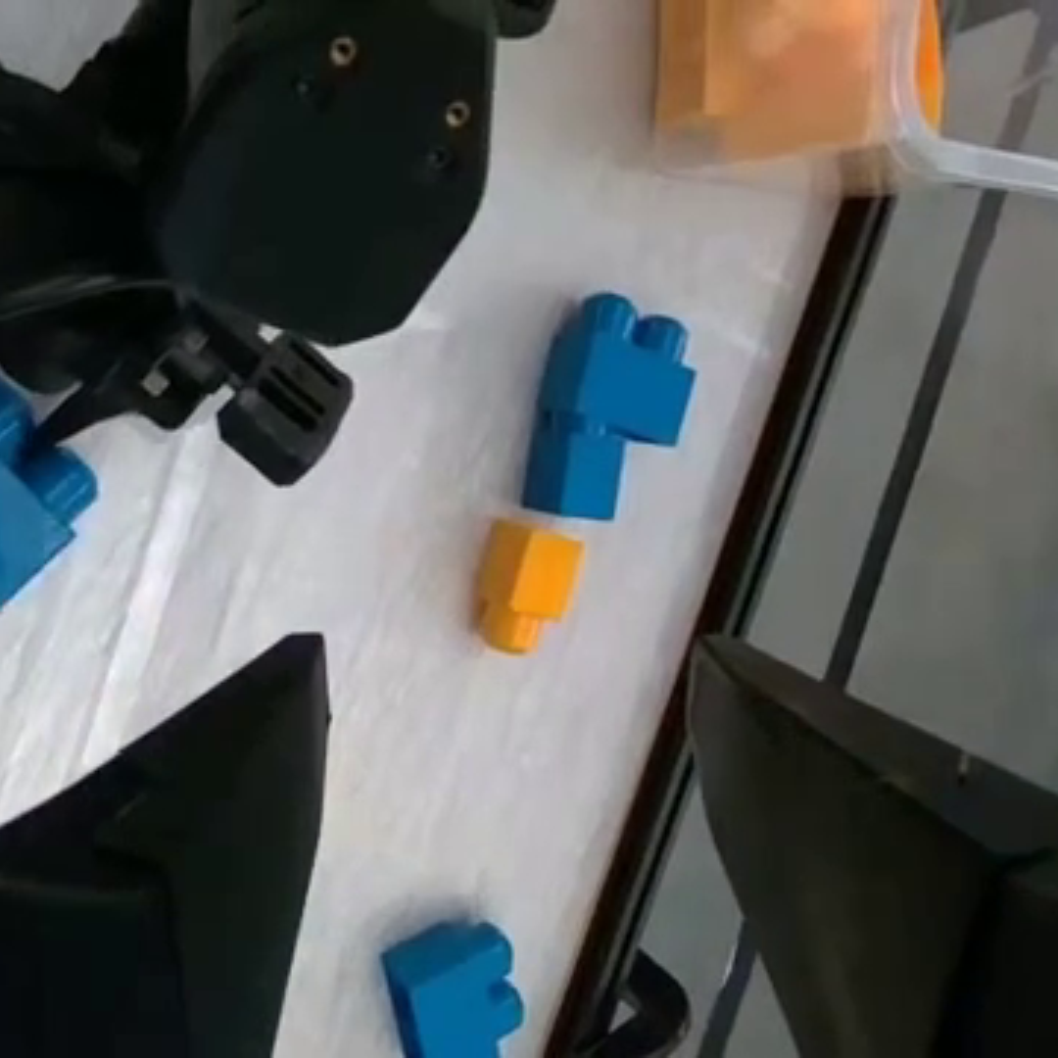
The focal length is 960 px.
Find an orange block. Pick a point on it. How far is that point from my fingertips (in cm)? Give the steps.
Where the fingertips would meet: pixel (506, 690), depth ≈ 10.9 cm
Orange block: pixel (527, 571), depth ≈ 42.7 cm
Ahead = object depth - fingertip depth = 42.7 - 10.9 = 31.8 cm
Right of the fingertips ≈ 4.0 cm
Down from the fingertips ≈ 0.1 cm
Straight-line distance = √(ahead² + right² + down²) = √(31.8² + 4.0² + 0.1²) = 32.1 cm
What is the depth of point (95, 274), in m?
0.225
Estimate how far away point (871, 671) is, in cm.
191.9
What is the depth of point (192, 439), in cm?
38.1
